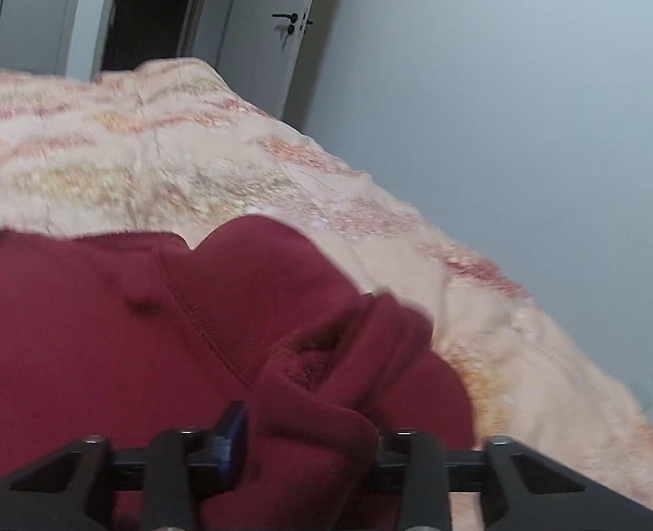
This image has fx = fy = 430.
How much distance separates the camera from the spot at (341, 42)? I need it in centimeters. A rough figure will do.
222 centimeters
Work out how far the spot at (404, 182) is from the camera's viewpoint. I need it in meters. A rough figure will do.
1.93 meters
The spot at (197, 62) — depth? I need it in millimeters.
1256 millimeters
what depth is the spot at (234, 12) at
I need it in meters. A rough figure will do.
2.44 meters
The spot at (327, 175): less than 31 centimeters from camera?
nope
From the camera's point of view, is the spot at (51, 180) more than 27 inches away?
nope
